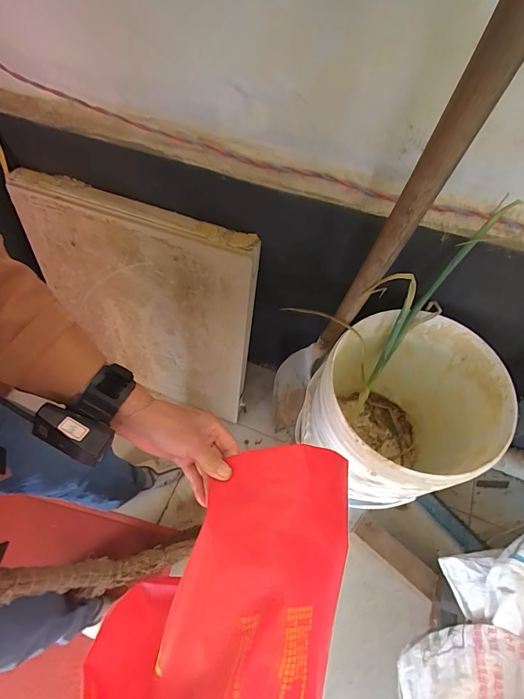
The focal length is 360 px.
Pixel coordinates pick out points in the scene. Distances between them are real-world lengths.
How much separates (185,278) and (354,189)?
0.39m

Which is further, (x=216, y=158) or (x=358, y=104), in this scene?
(x=216, y=158)

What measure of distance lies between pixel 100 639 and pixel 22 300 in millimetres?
347

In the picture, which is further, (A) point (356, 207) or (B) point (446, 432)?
(B) point (446, 432)

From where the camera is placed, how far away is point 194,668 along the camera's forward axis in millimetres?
301

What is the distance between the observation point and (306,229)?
26.60 inches

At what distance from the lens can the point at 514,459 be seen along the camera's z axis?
1.07 m

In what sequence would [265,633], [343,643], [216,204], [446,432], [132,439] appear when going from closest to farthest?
[265,633] < [132,439] < [216,204] < [446,432] < [343,643]

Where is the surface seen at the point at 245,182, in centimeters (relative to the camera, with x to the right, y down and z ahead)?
(-3.0, -30.0, 64.5)

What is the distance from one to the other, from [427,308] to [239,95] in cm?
49.6

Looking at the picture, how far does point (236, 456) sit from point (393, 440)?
2.211 ft

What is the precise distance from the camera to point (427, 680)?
56.9cm

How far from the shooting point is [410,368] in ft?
2.76

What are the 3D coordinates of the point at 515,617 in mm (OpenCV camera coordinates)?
(391, 414, 558)

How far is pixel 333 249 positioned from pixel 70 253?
2.145 ft

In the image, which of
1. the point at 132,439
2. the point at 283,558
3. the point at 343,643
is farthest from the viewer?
the point at 343,643

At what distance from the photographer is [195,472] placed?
0.39m

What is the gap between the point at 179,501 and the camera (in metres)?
1.03

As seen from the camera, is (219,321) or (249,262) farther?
(219,321)

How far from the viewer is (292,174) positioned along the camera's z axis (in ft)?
2.01

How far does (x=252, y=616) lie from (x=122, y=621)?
17.5cm

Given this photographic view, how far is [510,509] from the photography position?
107.6 cm

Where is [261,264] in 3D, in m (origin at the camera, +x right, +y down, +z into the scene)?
(-0.003, -0.184, 0.779)
